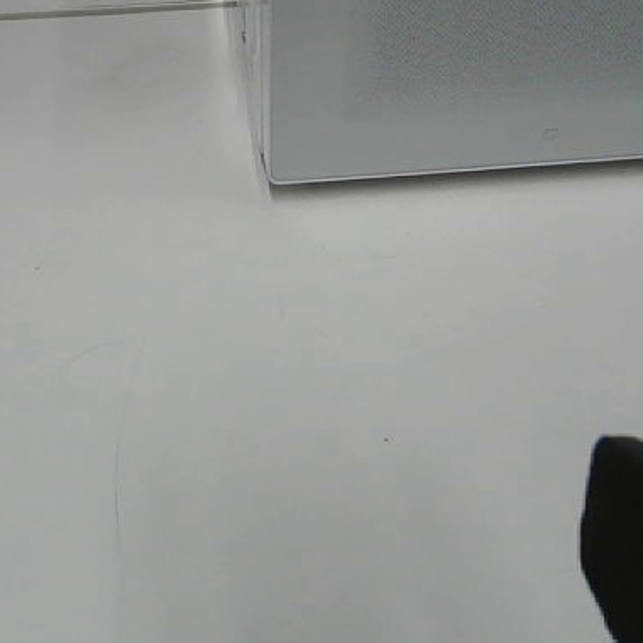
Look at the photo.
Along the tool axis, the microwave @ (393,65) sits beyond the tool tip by 37.2 cm.
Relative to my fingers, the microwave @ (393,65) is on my right.
